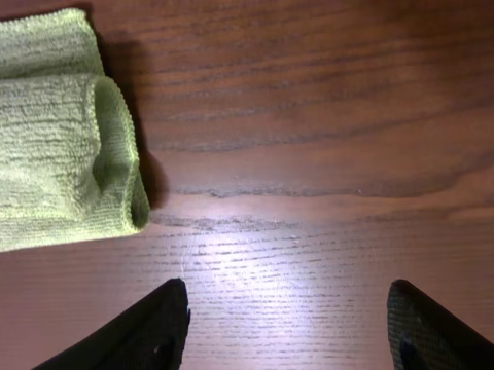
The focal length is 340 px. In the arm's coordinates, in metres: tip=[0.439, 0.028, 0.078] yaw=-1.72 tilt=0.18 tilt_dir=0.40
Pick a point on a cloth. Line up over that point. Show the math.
Cloth: at (50, 185)
Going straight down, the gripper lands at: (300, 203)
Offset right in the picture: about -0.115 m
Offset up in the picture: about 0.015 m
Picture right, in the arm's axes = (cos(yaw), sin(yaw)) = (cos(-1.72), sin(-1.72)) = (-0.149, -0.989)
Picture up, in the arm's axes = (-sin(yaw), cos(yaw)) = (0.989, -0.149)
Move = offset right * picture right + offset up * picture up = -0.115 * (-0.149, -0.989) + 0.015 * (0.989, -0.149) = (0.032, 0.112) m
New position = tip + move = (0.439, 0.028) + (0.032, 0.112) = (0.471, 0.140) m
Distance to move = sqrt(0.032^2 + 0.112^2) = 0.116 m
Lined up before the move (within 0.02 m)? 0.116 >= 0.02, so no
